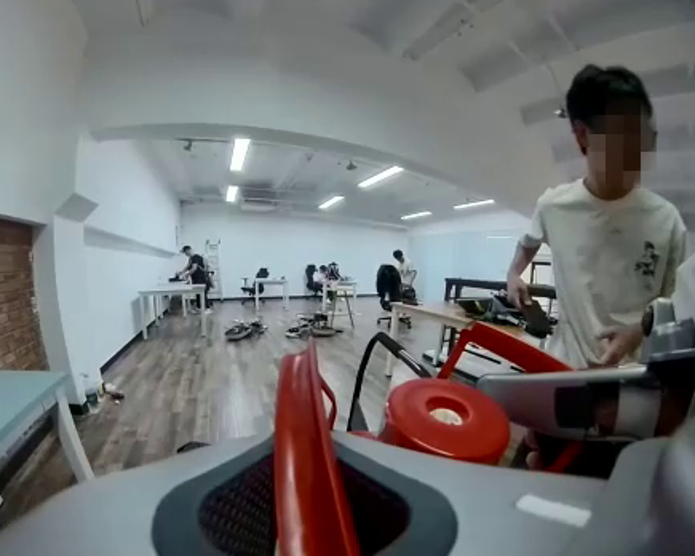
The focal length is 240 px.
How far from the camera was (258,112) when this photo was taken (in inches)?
61.42

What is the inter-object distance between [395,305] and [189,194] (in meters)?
5.96

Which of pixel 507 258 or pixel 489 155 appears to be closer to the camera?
pixel 489 155

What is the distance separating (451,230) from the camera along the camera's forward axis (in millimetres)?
7142

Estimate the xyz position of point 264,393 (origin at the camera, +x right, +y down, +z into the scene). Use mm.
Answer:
(-661, 955, 1737)

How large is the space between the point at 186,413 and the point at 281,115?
2.34m

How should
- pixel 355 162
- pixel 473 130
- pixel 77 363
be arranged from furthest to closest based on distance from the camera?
1. pixel 355 162
2. pixel 473 130
3. pixel 77 363

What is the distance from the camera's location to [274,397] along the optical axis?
1.71 m

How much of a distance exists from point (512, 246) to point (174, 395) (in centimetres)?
769.8

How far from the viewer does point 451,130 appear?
248.4 centimetres

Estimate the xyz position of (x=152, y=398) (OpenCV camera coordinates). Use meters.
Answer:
(-1.502, 0.930, 1.326)

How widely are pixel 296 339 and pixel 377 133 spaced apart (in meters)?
2.71

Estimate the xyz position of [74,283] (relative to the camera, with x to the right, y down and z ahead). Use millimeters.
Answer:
(-1886, -42, 1022)

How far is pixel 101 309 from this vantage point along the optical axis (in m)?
1.62

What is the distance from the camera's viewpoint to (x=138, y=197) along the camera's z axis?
253.7 centimetres

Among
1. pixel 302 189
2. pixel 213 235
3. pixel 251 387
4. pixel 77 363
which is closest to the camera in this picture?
pixel 77 363

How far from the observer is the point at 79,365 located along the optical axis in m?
0.94

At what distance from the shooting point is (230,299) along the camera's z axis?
6.04 meters

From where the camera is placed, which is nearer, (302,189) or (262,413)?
(262,413)

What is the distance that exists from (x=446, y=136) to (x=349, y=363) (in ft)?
8.79

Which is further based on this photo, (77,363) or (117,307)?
(117,307)

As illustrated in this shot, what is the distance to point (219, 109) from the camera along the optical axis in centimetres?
142.3

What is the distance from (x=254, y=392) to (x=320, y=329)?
184.2 centimetres
